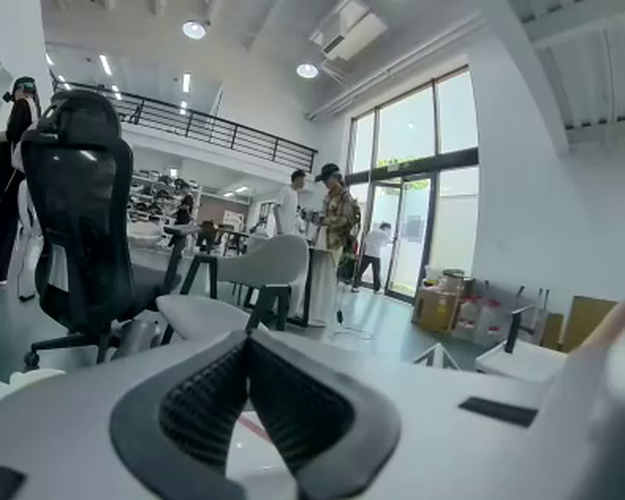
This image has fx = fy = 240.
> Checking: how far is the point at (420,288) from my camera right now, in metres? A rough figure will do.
The point at (420,288) sits about 3.31 m away.
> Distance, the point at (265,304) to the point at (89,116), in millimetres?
Straight line: 761 mm.
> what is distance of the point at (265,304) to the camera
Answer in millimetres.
It's about 684 mm away.
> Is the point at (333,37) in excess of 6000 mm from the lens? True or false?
False.
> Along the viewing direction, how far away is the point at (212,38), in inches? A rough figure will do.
The point at (212,38) sits about 167 in away.
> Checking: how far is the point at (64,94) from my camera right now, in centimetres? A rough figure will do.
It's 35 cm away.
